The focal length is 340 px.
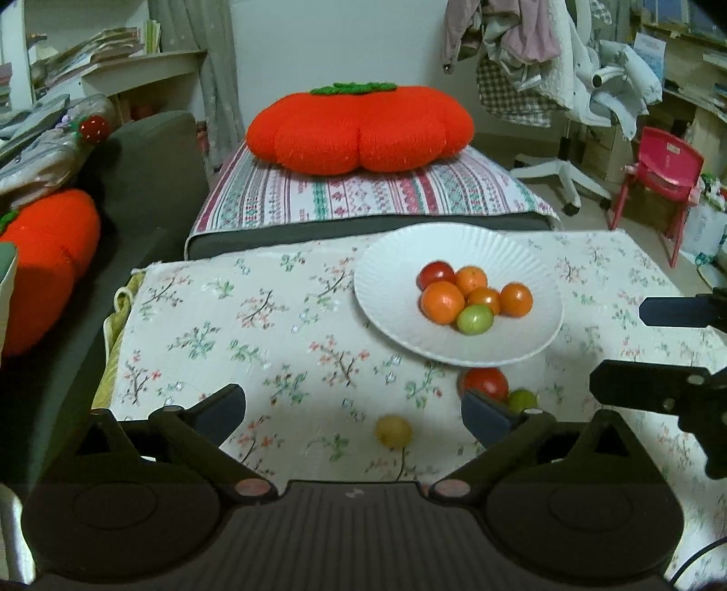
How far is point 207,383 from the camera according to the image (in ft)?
0.930

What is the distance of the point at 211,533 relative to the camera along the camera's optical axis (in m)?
0.045

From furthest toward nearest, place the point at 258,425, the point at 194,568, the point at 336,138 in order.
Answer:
the point at 336,138, the point at 258,425, the point at 194,568

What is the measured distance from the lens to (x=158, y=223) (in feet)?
1.530

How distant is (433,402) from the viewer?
0.265 meters

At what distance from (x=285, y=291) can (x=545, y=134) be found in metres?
2.140

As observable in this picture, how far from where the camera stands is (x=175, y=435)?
0.247ft

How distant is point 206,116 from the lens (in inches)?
58.12

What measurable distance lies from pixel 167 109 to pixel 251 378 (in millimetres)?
1887

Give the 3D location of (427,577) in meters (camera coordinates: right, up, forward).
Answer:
(0.011, -0.039, 0.038)

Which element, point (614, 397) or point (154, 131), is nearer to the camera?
point (614, 397)

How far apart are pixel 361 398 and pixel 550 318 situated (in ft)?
0.619

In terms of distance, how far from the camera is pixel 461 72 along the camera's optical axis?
1.492 m

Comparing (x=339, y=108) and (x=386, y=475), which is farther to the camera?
(x=339, y=108)

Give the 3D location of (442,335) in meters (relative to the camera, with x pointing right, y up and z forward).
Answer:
(0.080, -0.022, 0.299)

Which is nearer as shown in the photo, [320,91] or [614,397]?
[614,397]

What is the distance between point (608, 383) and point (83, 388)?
1.370ft

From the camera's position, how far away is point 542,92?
83.1 centimetres

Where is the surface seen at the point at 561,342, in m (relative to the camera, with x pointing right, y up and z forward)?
(0.216, -0.033, 0.305)

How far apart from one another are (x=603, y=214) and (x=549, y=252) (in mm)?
1193

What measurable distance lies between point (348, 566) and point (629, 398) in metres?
0.128

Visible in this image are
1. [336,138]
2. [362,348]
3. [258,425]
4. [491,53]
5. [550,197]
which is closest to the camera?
[258,425]

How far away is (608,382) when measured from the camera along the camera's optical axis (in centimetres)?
10.8
